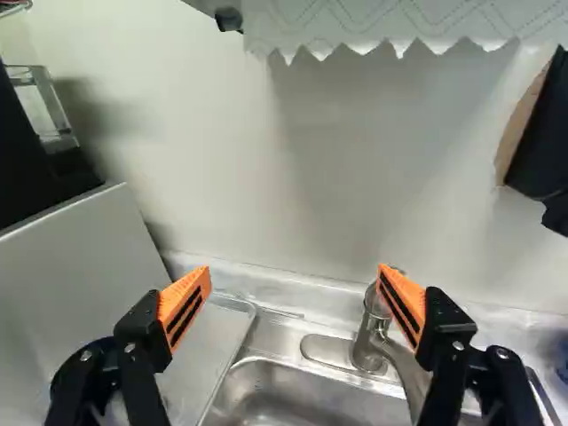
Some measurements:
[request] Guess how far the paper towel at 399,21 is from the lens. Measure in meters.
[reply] Approximately 0.11 m.
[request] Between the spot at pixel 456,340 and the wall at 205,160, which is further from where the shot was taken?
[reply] The wall at 205,160.
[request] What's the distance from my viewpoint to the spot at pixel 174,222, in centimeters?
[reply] Approximately 53 cm.
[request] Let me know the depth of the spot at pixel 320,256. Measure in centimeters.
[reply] Approximately 46 cm.
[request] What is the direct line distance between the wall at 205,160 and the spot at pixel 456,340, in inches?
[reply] Approximately 17 in.
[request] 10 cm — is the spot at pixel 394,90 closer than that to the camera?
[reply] No.
